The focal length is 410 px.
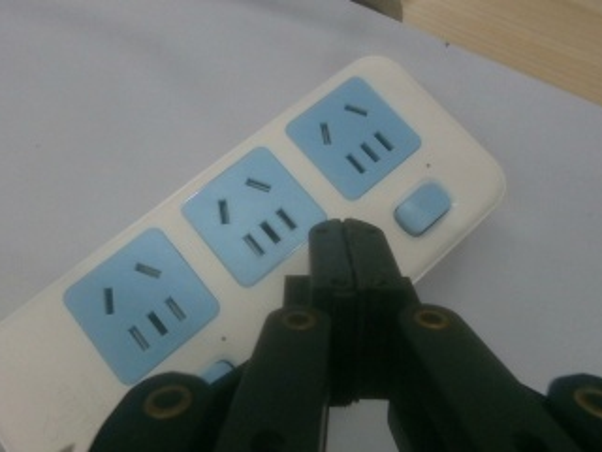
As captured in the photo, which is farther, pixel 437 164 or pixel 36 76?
pixel 36 76

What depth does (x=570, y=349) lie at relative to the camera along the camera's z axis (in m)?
0.151

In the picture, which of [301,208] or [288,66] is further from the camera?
[288,66]

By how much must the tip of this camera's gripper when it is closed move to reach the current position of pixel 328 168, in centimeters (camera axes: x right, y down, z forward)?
(-0.1, -2.5, 2.0)

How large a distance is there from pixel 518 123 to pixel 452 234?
79mm

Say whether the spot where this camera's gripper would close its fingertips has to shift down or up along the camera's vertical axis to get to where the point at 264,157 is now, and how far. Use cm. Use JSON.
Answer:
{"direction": "up", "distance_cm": 2.9}

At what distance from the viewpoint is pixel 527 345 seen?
0.150 m

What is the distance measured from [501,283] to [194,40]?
0.528ft

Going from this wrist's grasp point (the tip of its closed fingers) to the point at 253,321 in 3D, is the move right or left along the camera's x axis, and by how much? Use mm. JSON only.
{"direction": "left", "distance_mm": 24}

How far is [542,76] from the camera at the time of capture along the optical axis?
205 millimetres

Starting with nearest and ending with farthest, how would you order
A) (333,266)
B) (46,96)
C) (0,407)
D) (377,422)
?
(333,266), (0,407), (377,422), (46,96)

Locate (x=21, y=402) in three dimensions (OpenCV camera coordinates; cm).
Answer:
(-7.6, 4.8, 11.1)

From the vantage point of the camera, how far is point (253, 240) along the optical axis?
4.92 inches

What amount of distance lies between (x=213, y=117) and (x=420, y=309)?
0.410 ft

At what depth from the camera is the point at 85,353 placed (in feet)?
0.377

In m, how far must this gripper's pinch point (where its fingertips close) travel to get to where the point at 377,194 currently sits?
0.028

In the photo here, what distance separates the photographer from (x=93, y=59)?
0.172 meters

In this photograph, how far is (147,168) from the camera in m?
0.161

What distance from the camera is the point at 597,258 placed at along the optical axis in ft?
0.524

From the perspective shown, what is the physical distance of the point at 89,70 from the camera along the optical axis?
0.559 feet

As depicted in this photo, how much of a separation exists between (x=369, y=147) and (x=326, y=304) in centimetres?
7.2

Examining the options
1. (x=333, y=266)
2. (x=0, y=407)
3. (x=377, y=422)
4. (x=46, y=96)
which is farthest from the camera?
(x=46, y=96)

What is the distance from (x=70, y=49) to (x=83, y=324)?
0.122 meters

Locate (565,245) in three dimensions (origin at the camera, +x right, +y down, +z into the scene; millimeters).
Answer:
(105, 8, 160)

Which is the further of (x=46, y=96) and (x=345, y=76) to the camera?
(x=46, y=96)

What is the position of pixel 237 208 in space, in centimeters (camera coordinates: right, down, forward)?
(-1.9, -0.6, 12.7)

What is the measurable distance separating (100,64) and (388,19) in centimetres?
12.7
